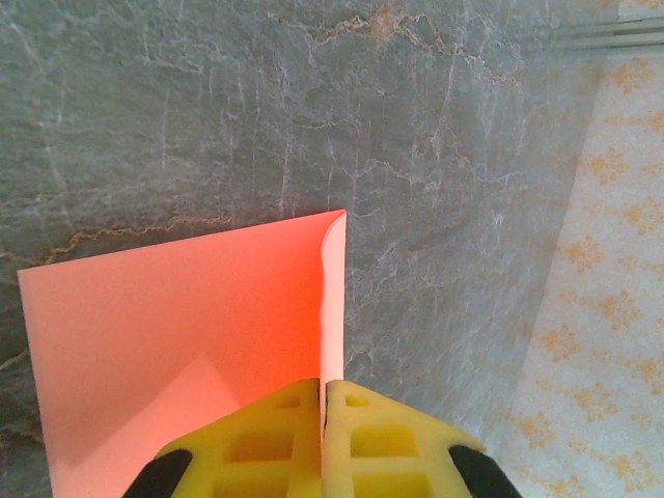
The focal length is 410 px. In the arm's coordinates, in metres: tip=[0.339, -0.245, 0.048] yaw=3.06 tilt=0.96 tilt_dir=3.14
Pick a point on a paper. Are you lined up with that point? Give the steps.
Paper: pixel (156, 339)
Going straight down, the gripper lands at: (237, 353)
Offset right in the picture ≈ -0.020 m
Offset up in the picture ≈ 0.015 m
Picture right, in the arm's axes = (cos(yaw), sin(yaw)) = (cos(3.06), sin(3.06)) = (-0.997, 0.082)
Picture up, in the arm's axes = (-sin(yaw), cos(yaw)) = (-0.082, -0.997)
Move = offset right × picture right + offset up × picture up = -0.020 × (-0.997, 0.082) + 0.015 × (-0.082, -0.997) = (0.019, -0.017) m
Goal = tip + move = (0.339, -0.245) + (0.019, -0.017) = (0.358, -0.262) m
Length of the move = √(0.019² + (-0.017)²) = 0.025 m
Lined up (within 0.02 m)? 0.025 ≥ 0.02, so no
